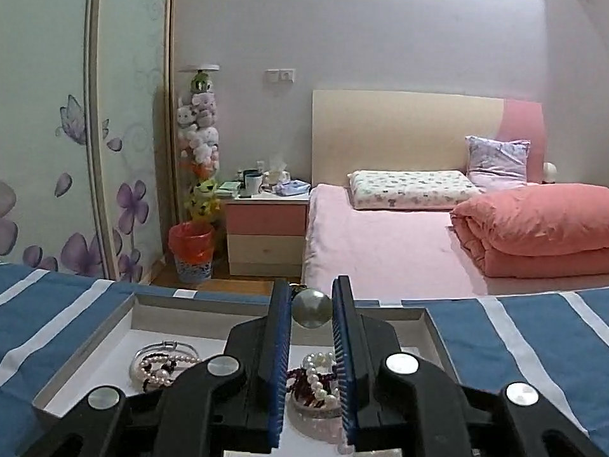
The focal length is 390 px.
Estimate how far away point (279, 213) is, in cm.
202.1
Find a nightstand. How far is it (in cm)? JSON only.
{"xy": [265, 224], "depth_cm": 203.9}
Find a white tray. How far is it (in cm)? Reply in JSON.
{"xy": [314, 439], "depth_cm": 24.8}
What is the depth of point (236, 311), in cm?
39.1
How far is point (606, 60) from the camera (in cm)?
209.2
